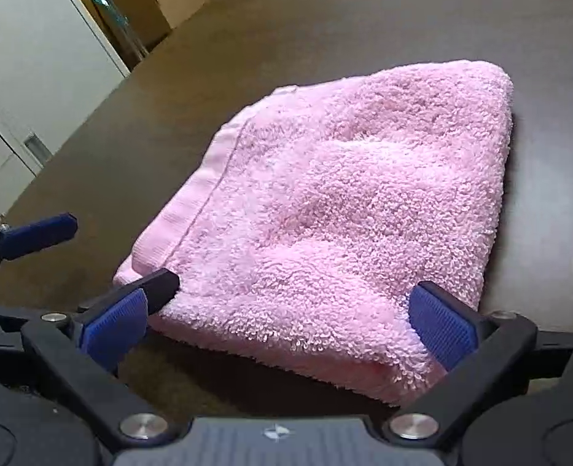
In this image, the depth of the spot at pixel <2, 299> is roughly thirteen inches.
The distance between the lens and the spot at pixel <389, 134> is eight inches.
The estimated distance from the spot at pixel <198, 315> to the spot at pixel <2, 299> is ten inches.
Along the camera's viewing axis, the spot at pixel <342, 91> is ten inches out.
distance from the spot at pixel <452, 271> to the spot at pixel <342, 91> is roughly five inches
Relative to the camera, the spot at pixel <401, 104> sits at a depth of nine inches.
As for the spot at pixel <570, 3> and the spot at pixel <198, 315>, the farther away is the spot at pixel <570, 3>.
